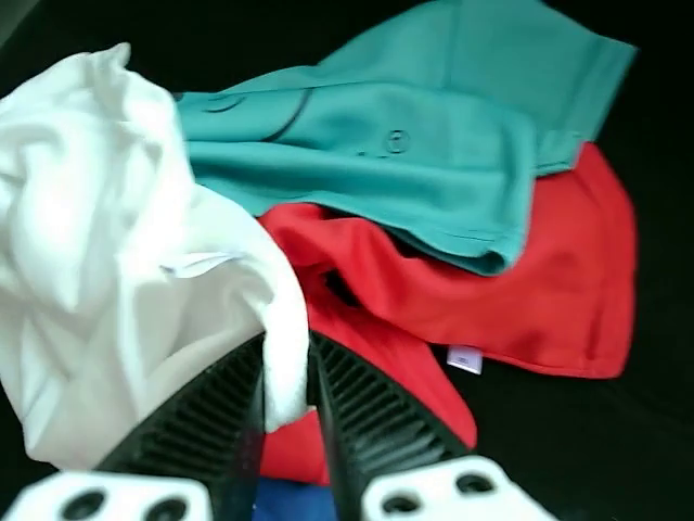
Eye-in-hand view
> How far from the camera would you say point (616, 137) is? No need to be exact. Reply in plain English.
In camera coordinates, point (616, 137) has a depth of 27 cm.
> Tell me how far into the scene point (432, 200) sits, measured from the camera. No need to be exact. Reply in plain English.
In this image, the depth of point (432, 200) is roughly 26 cm.
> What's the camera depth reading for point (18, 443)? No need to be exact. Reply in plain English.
The z-distance from the camera to point (18, 443) is 29 cm.
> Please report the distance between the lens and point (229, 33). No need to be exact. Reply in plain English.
Relative to the camera, point (229, 33) sits at a depth of 35 cm.
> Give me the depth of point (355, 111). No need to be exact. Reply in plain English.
Looking through the camera, point (355, 111) is about 28 cm away.
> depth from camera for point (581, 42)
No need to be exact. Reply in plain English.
Looking through the camera, point (581, 42) is about 27 cm away.
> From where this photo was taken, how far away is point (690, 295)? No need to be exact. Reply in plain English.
From the viewpoint of this photo, point (690, 295) is 25 cm away.
